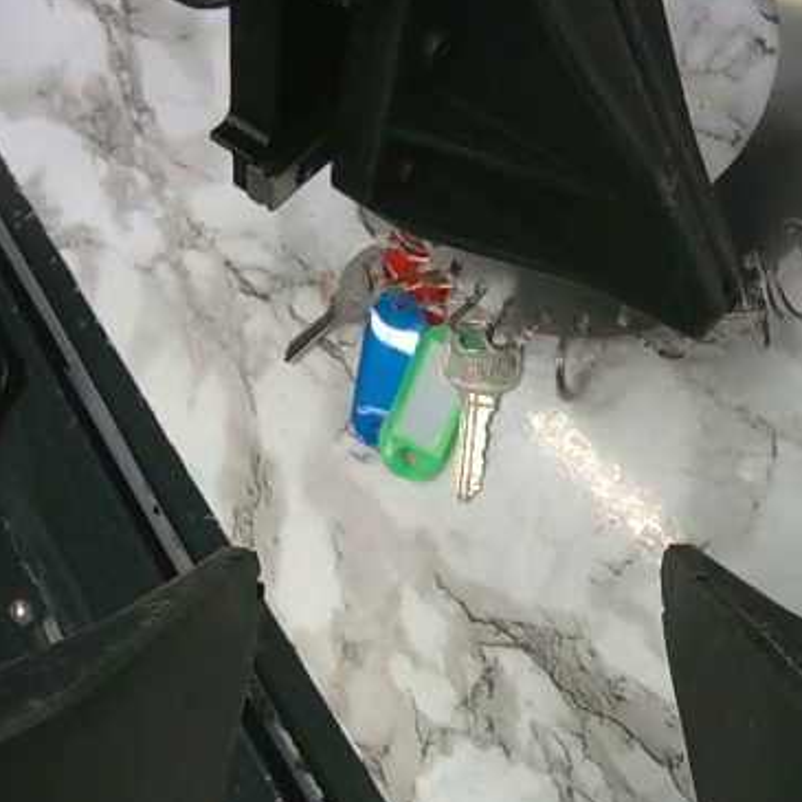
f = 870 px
range to the keys at (475, 392) from gripper tips (inches) = 4.5
